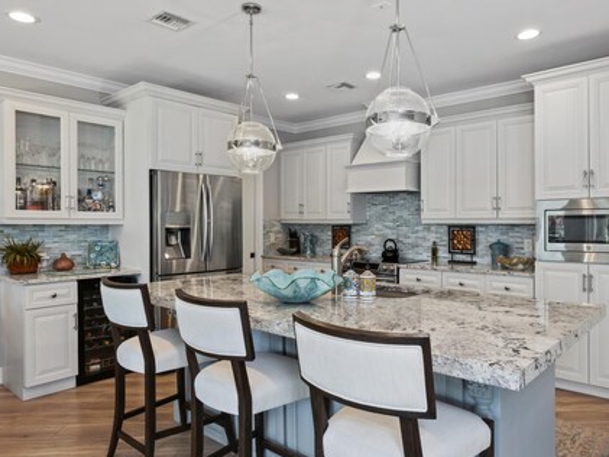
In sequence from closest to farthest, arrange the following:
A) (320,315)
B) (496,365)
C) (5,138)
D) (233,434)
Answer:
(496,365), (320,315), (233,434), (5,138)

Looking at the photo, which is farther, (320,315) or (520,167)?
(520,167)

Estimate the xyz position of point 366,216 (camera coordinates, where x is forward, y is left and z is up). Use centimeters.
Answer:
(557, -74, 14)

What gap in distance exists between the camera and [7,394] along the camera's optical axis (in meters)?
3.81

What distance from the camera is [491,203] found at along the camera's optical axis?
13.9ft

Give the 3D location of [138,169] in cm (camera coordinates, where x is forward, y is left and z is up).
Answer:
(427, 144, 51)

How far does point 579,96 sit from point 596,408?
2.26m

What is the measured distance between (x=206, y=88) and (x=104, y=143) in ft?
3.47

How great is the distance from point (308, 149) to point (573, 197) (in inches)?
123

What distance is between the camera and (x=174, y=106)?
433 cm

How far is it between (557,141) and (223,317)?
9.84 ft

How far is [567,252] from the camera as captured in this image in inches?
137

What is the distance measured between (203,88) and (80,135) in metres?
1.17

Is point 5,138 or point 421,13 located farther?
point 5,138

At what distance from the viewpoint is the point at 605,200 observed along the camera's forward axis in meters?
3.29

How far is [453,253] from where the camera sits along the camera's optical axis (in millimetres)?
4791

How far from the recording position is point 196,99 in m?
4.44

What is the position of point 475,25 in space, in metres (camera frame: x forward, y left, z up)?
(3.10, -1.13, 1.34)

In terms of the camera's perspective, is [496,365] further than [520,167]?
No

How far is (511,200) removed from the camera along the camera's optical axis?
410 cm

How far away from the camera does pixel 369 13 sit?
117 inches

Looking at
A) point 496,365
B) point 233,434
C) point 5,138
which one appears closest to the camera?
point 496,365

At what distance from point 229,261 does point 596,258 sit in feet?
10.4
